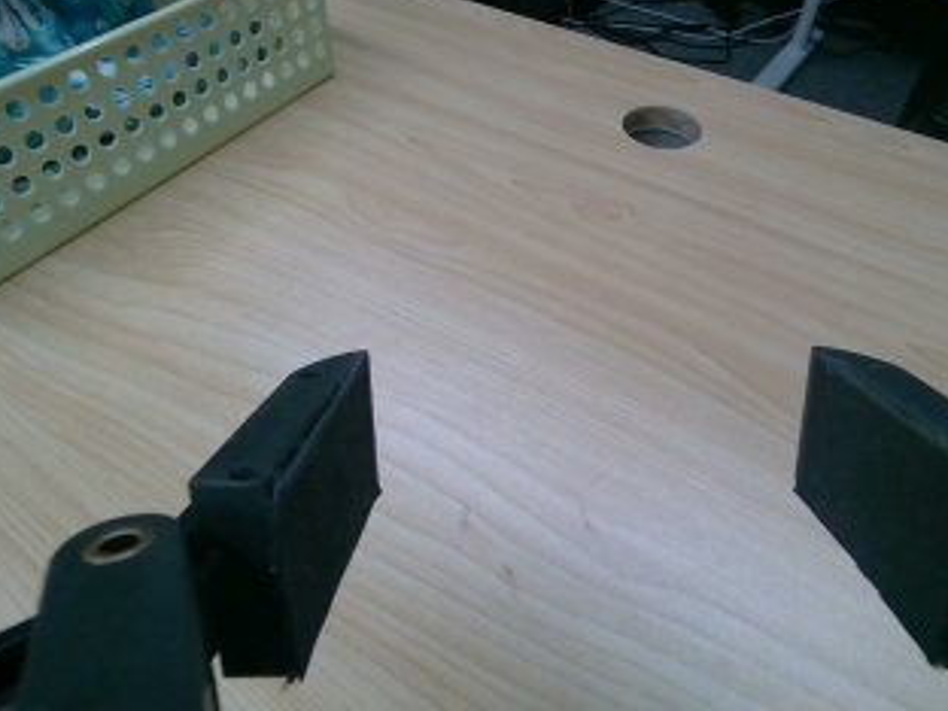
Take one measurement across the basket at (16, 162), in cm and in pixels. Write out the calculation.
Actual size ≈ 7.7 cm
Edge pixels: (59, 57), (140, 192)
Size in the image = √((140 − 59)² + (192 − 57)²) = 157 px
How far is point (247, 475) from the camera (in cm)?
6.7
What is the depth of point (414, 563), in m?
0.234
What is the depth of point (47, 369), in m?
0.282
